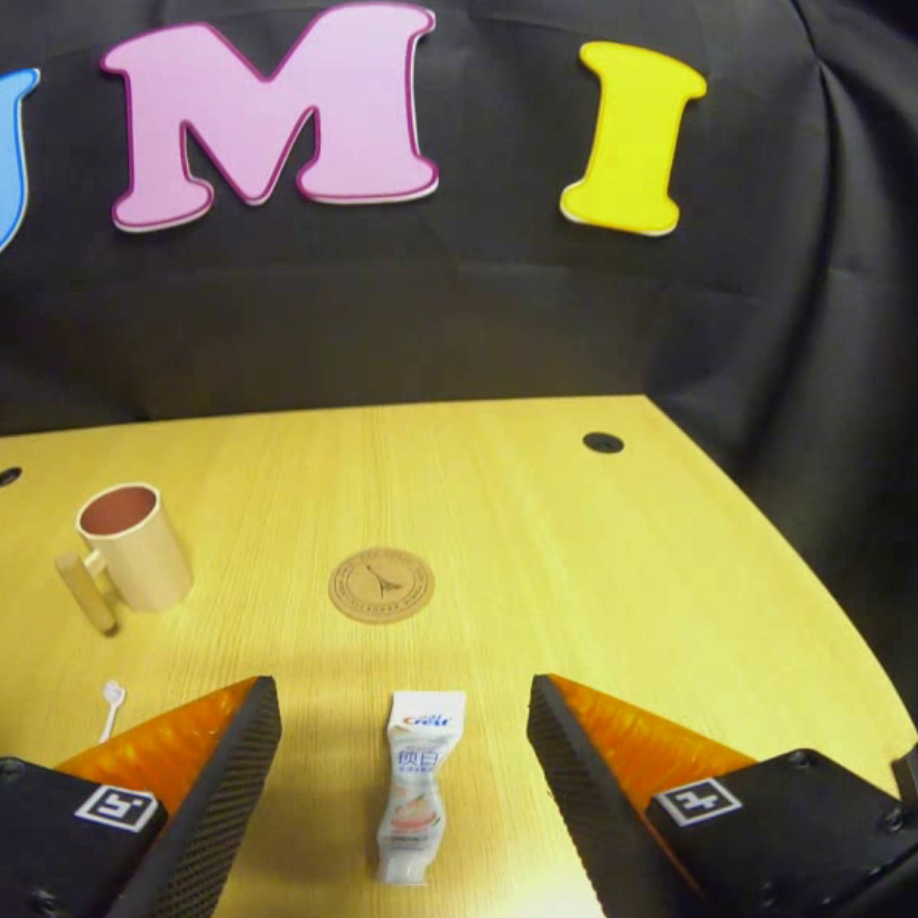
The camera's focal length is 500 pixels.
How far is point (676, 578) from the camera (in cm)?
40.0
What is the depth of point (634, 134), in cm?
42.3
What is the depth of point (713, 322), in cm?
61.1
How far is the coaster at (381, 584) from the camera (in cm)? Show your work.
Actual span ≈ 9.2 cm
Edge pixels: (327, 585), (433, 585)
Apparent span = 433 - 327 = 106 px
Distance = focal length × actual span / apparent span = 500 × 9.2 / 106 = 43.4 cm
